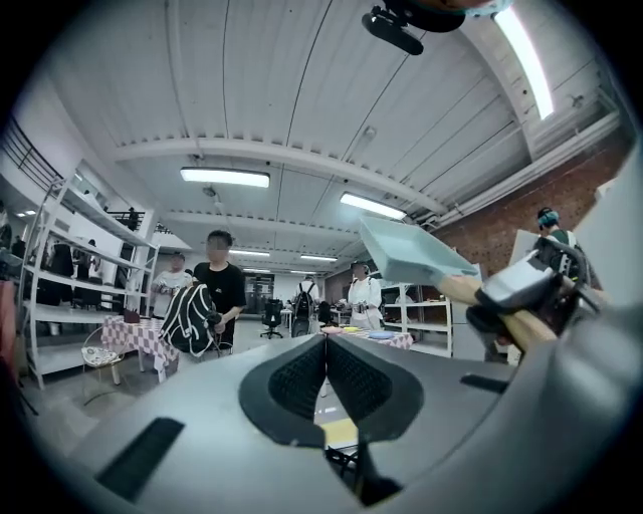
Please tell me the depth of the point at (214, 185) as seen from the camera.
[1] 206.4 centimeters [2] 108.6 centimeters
1
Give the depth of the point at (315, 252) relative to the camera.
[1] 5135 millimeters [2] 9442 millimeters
1
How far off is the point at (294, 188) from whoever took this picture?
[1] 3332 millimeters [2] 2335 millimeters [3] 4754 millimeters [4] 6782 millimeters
2
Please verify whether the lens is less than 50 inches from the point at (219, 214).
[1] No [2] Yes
1
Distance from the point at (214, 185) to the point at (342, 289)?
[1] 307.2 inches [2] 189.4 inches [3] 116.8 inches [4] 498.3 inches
2
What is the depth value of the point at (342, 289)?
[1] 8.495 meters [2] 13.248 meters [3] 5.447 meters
3
